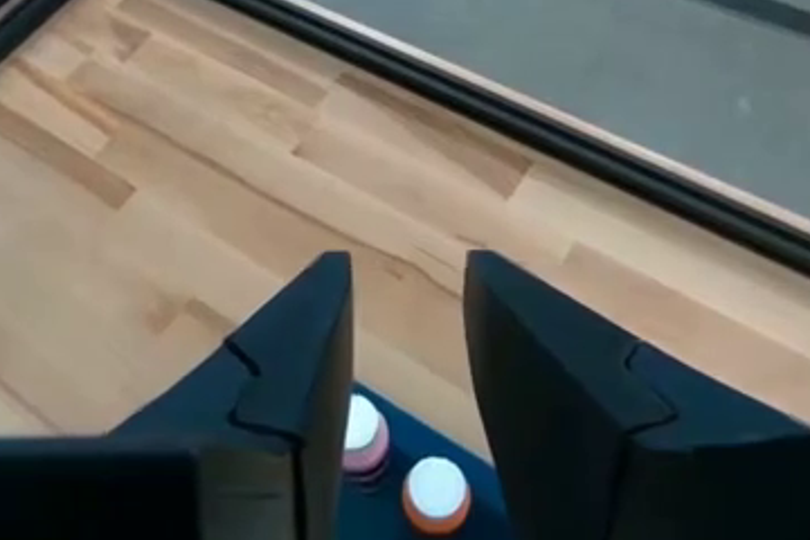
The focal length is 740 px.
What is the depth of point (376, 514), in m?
0.430
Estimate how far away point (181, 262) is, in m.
0.533
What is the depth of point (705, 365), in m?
0.458
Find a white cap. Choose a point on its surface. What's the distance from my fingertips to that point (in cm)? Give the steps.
Where the fingertips would meet: pixel (425, 288), depth ≈ 10.9 cm
White cap: pixel (435, 484), depth ≈ 34.6 cm
Ahead = object depth − fingertip depth = 34.6 − 10.9 = 23.7 cm
Right of the fingertips ≈ 2.8 cm
Down from the fingertips ≈ 13.4 cm
Distance = √(ahead² + right² + down²) = √(23.7² + 2.8² + 13.4²) = 27.4 cm
